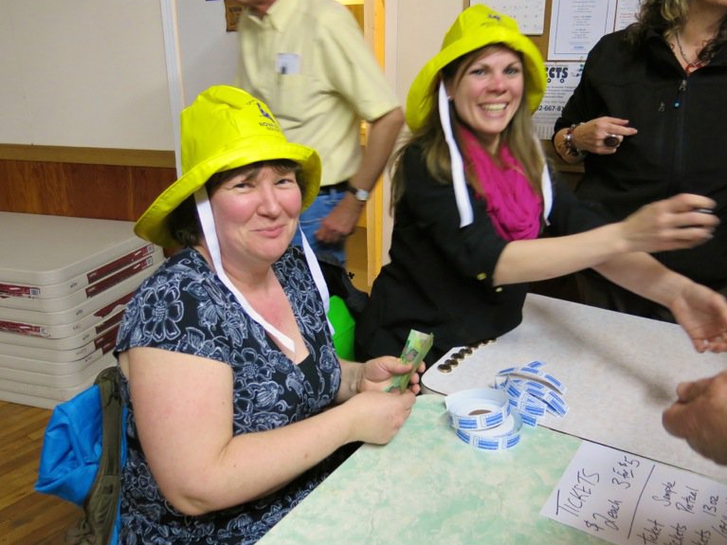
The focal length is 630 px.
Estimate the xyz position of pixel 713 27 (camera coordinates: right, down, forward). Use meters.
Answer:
(0.92, -0.64, 1.65)

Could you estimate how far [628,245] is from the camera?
116 centimetres

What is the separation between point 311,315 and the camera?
4.17ft

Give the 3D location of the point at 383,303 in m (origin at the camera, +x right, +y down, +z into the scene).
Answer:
(0.05, 0.07, 1.49)

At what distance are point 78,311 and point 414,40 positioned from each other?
1.73m

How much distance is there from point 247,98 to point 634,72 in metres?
1.20

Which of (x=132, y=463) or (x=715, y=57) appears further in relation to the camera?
(x=715, y=57)

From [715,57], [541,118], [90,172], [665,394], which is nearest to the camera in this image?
[665,394]

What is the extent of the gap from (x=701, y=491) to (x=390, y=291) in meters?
0.77

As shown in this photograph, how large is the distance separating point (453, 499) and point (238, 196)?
1.95ft

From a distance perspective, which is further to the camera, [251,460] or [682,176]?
[682,176]

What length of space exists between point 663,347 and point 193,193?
41.2 inches

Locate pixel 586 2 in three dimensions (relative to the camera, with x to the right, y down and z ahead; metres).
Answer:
(0.76, -0.92, 2.14)

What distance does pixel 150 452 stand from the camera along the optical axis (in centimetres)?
92

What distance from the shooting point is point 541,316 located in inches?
60.5

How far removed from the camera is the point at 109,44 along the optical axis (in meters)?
2.83

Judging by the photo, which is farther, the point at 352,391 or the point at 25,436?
the point at 25,436

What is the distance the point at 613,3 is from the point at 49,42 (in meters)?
2.44

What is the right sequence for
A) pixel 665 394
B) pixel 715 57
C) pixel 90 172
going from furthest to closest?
pixel 90 172
pixel 715 57
pixel 665 394

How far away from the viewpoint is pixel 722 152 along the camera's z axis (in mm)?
1671

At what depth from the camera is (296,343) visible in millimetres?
1181

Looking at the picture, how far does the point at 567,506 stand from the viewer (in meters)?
0.89

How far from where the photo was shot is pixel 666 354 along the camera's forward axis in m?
1.34
